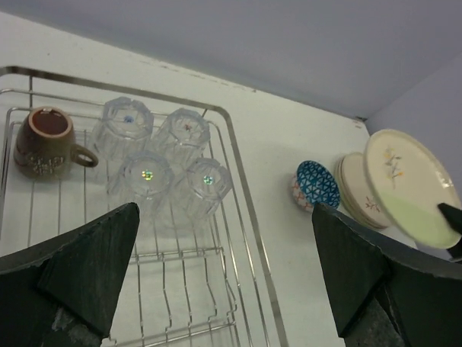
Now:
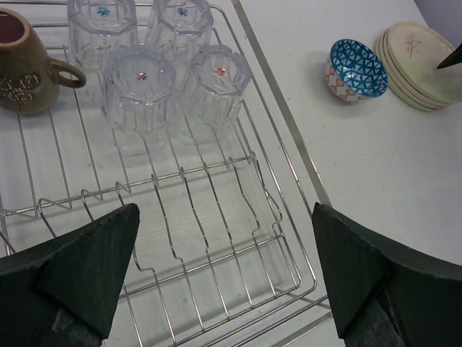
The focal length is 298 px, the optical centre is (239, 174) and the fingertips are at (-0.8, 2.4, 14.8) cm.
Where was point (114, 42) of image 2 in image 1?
[131, 143]
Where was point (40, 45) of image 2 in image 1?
[73, 137]
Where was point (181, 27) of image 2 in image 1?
[185, 140]
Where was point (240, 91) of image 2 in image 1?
[221, 198]
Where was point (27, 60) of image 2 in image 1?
[60, 147]
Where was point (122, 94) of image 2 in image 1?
[130, 187]
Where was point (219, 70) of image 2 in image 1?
[207, 178]
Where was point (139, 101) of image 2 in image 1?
[141, 195]
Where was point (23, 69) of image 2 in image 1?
[56, 152]
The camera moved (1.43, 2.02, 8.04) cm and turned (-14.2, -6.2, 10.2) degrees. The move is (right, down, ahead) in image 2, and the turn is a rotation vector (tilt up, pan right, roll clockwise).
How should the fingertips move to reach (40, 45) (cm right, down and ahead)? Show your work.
Same point in image 1: (73, 137)
Lens distortion: small
Without the rotation = (73, 137) rotated by (14.2, 6.2, -10.2) degrees = (96, 91)
Disparity in x = 96 - 40 = 56 px
Pixels from centre = 96 - 239 = -143 px
Depth = (focal length · move right - pixels from centre · move ahead) / disparity = (298 · 1.43 - (-143) · 8.04) / 56 = (426.14 - (-1149.72)) / 56 = 1575.86 / 56 = 28.1 cm
Right of the camera ≈ -19.0 cm
Down from the camera ≈ -12.4 cm
From the fingertips = (right, down, depth) - fingertips = (-19.0, -12.4, 28.1) - (-0.8, 2.4, 14.8) = (-18.2, -14.8, 13.3) cm
Would closing now pinch that exact spot? no
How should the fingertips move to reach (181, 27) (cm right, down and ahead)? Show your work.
Same point in image 1: (185, 140)
Lens distortion: small
Without the rotation = (185, 140) rotated by (14.2, 6.2, -10.2) degrees = (204, 71)
Disparity in y = 71 - 27 = 44 px
Pixels from centre = 71 - 174 = -103 px
Depth = (focal length · move down - pixels from centre · move ahead) / disparity = (298 · 2.02 - (-103) · 8.04) / 44 = (601.96 - (-828.12)) / 44 = 1430.08 / 44 = 32.5 cm
Right of the camera ≈ -6.4 cm
Down from the camera ≈ -16.2 cm
From the fingertips = (right, down, depth) - fingertips = (-6.4, -16.2, 32.5) - (-0.8, 2.4, 14.8) = (-5.6, -18.6, 17.7) cm
Would closing now pinch that exact spot? no
